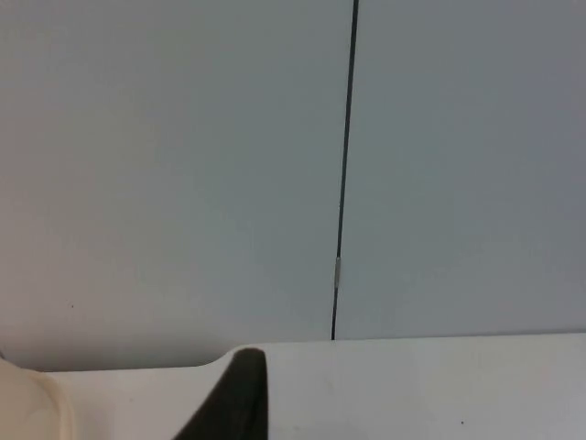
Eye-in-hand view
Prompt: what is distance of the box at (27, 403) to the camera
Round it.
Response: Around 43 centimeters.

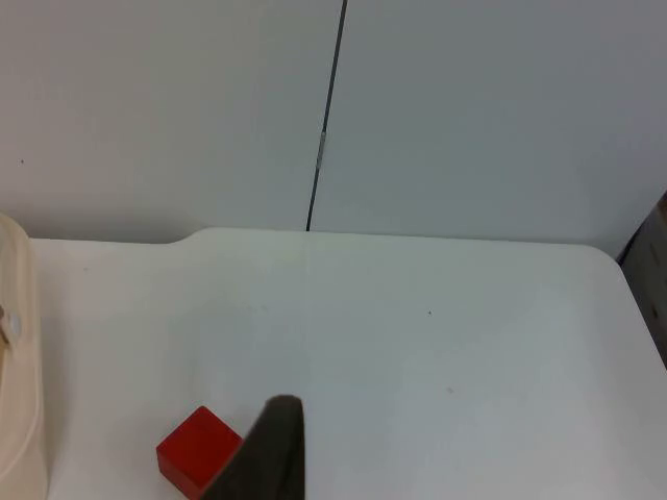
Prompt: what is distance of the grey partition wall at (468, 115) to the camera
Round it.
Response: Around 62 centimeters.

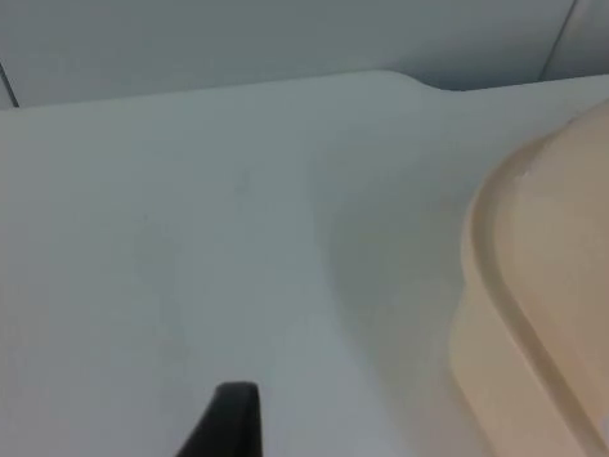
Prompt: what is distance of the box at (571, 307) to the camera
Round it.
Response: Around 32 centimeters.

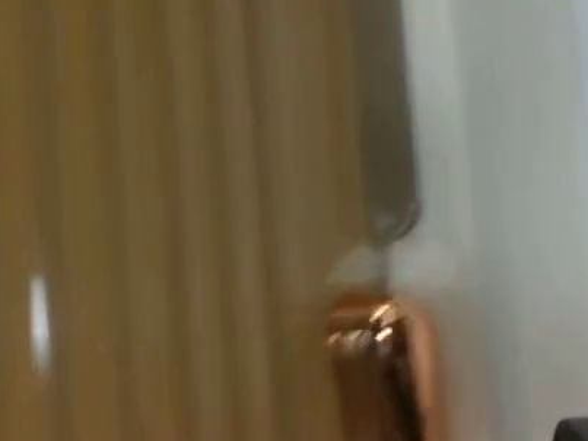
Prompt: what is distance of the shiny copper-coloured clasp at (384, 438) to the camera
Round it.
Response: Around 13 centimeters.

